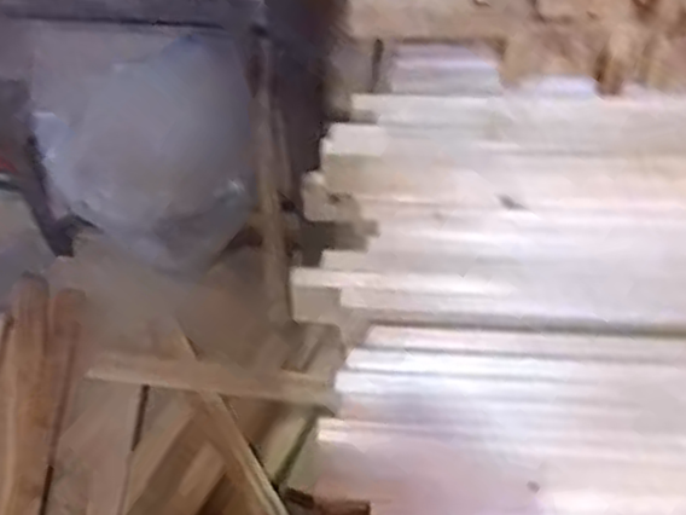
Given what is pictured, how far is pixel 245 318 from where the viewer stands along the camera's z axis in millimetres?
1677

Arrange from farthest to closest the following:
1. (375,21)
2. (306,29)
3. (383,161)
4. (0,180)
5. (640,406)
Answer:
(0,180) > (306,29) > (375,21) > (383,161) > (640,406)

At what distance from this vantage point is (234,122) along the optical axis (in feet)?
5.29

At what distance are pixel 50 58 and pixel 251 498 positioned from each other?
2.626 ft

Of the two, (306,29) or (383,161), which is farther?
(306,29)

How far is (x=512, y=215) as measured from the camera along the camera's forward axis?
29.41 inches

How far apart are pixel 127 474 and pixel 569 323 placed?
107.3 centimetres

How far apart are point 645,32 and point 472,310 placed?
318mm

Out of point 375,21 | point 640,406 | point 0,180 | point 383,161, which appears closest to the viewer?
point 640,406

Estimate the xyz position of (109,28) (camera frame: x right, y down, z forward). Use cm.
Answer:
(-37.7, -37.0, 140.5)

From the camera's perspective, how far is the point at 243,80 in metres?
1.55

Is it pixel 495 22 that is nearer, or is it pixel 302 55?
pixel 495 22

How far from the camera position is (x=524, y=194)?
2.476 feet

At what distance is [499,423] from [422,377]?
0.06m

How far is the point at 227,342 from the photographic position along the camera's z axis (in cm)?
167.1

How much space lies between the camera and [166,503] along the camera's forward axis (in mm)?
1494

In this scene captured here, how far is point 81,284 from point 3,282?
0.34m

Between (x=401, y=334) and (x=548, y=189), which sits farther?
(x=548, y=189)

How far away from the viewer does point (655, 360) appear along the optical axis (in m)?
0.65

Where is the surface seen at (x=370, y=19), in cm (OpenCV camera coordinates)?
(2.6, -22.5, 82.2)

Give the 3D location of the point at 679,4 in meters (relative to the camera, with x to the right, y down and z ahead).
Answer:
(0.283, -0.213, 0.729)

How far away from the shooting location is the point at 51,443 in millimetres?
1589

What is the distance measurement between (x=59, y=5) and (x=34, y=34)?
0.10m
